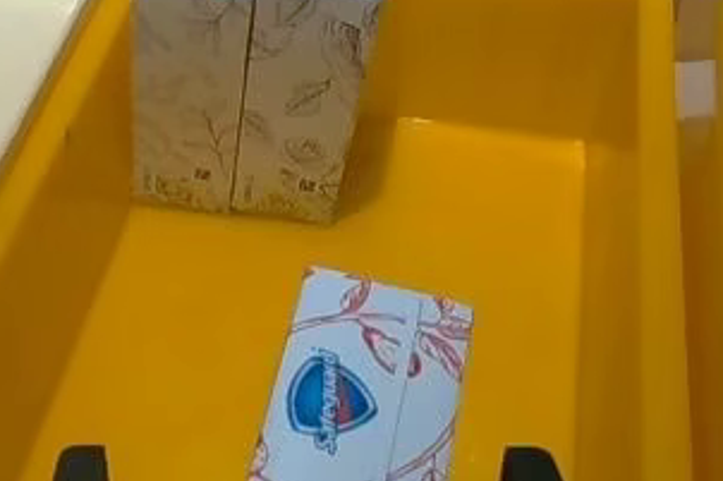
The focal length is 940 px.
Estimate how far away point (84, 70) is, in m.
0.286
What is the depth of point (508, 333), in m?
0.306
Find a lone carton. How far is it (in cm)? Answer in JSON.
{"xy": [353, 436], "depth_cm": 16.9}
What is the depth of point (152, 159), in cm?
31.8
